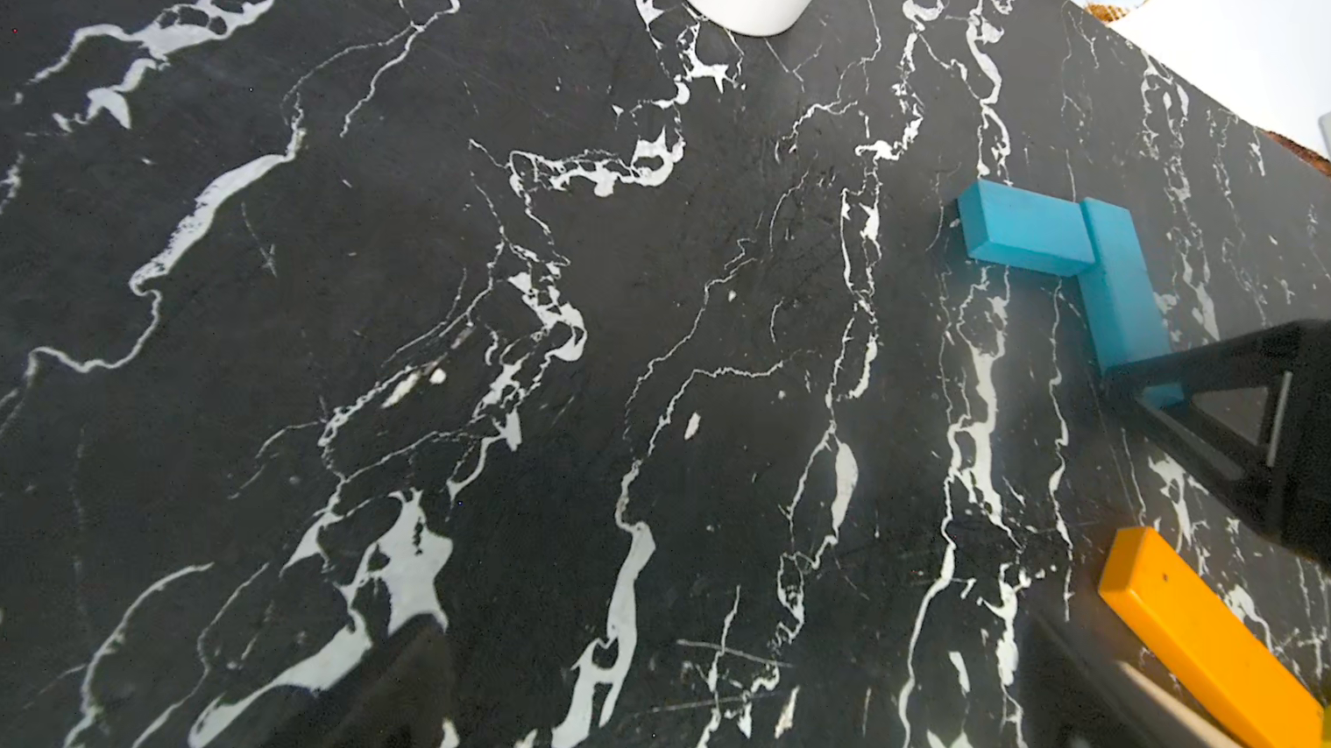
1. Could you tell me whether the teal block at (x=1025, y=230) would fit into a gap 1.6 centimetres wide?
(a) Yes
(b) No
(b) No
